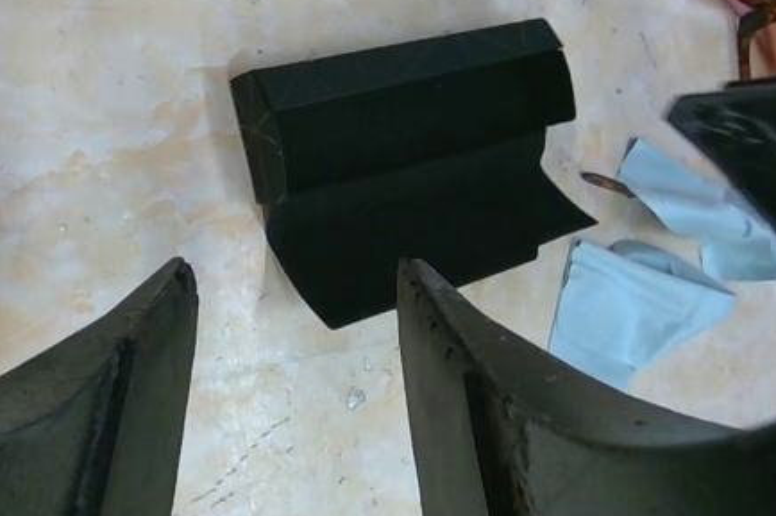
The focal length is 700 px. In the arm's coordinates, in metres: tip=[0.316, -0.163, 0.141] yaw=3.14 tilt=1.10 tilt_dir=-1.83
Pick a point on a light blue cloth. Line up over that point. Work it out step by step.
Light blue cloth: at (742, 249)
Going straight down, the gripper lands at: (152, 292)
Offset right in the image ≈ 0.340 m
Offset up in the image ≈ 0.028 m
Image right, in the arm's axes = (cos(yaw), sin(yaw)) = (cos(3.14), sin(3.14)) = (-1.000, 0.002)
Image up, in the arm's axes = (-sin(yaw), cos(yaw)) = (-0.002, -1.000)
Move = offset right × image right + offset up × image up = 0.340 × (-1.000, 0.002) + 0.028 × (-0.002, -1.000) = (-0.340, -0.027) m
New position = tip + move = (0.316, -0.163) + (-0.340, -0.027) = (-0.024, -0.190) m
Length of the move = √((-0.340)² + (-0.027)²) = 0.341 m
Lined up already (within 0.02 m)? 0.341 ≥ 0.02, so no
